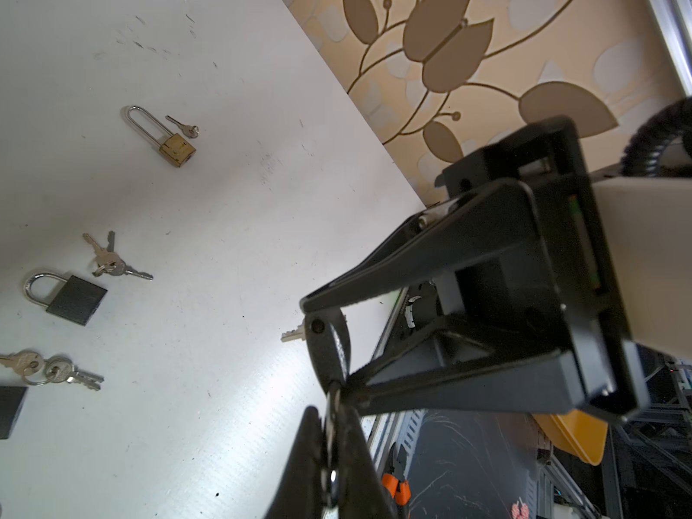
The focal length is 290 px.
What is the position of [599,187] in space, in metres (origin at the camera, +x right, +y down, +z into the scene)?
(0.083, -0.022, 0.100)

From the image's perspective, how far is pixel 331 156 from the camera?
506 mm

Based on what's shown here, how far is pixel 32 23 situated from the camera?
27.2 centimetres

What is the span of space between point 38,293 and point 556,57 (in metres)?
0.728

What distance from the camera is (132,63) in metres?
0.325

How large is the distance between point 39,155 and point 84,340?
0.535 feet

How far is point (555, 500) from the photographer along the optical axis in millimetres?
667

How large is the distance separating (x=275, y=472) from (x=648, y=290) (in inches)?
13.34

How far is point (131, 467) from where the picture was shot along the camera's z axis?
0.232 meters

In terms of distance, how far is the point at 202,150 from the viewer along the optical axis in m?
0.351

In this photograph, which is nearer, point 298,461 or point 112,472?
point 298,461

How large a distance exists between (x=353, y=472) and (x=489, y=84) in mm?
647

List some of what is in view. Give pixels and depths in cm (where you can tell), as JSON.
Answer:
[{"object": "key", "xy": [293, 334]}, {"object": "padlock", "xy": [324, 346], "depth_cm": 10.4}]

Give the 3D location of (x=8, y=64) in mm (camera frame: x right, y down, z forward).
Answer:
(-312, -169, 251)

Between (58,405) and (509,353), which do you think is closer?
(509,353)

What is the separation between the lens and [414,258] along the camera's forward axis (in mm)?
97

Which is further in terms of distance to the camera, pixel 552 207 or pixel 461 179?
pixel 461 179

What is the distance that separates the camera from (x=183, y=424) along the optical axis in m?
0.264
